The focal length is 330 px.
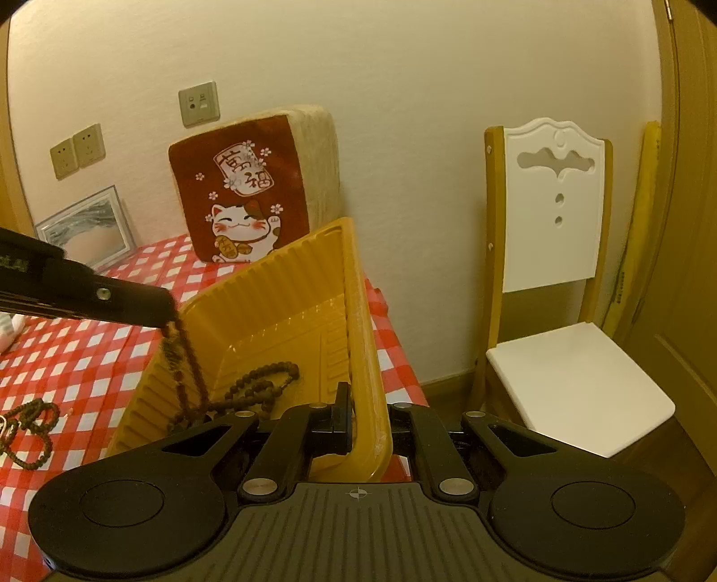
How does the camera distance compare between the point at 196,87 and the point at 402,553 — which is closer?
the point at 402,553

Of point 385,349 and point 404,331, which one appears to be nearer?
point 385,349

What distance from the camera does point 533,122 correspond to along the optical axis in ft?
1.794

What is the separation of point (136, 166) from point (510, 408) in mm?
1000

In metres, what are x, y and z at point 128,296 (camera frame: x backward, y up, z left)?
(-0.110, 0.005, 0.092)

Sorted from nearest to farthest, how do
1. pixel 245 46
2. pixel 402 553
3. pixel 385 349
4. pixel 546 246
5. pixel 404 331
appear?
pixel 402 553 < pixel 385 349 < pixel 245 46 < pixel 546 246 < pixel 404 331

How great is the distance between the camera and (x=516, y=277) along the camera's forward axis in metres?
0.700

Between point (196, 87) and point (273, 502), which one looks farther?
point (196, 87)

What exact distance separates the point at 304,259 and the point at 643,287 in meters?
1.383

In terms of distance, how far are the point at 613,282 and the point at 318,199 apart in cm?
129.9

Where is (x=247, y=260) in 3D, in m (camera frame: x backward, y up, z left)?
(-0.510, 0.079, 0.179)

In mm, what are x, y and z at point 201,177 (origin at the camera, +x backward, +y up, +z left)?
(-451, 207, 246)

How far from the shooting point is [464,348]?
42.70 inches

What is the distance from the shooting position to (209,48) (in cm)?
48.4

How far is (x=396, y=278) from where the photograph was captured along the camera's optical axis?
0.887 meters

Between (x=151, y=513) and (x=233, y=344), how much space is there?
12.80 inches

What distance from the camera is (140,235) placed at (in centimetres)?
66.3

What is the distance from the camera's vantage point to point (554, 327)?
3.674 feet

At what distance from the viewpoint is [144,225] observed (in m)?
0.655

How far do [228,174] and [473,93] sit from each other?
606mm

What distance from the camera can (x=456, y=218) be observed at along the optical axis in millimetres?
828

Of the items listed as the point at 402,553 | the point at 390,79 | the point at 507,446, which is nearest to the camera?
the point at 402,553

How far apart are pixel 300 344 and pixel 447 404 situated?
1044 millimetres
